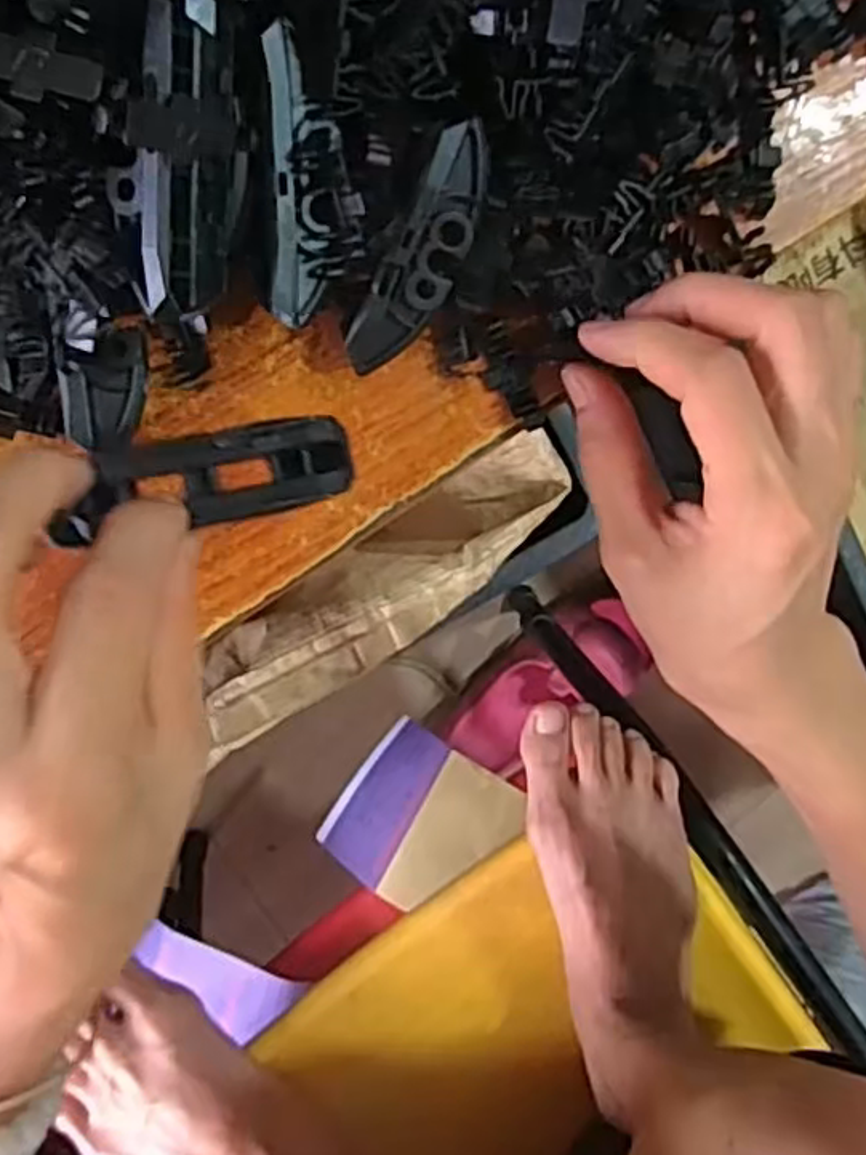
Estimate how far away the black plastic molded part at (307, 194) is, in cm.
22.4
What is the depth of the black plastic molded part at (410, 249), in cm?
24.2
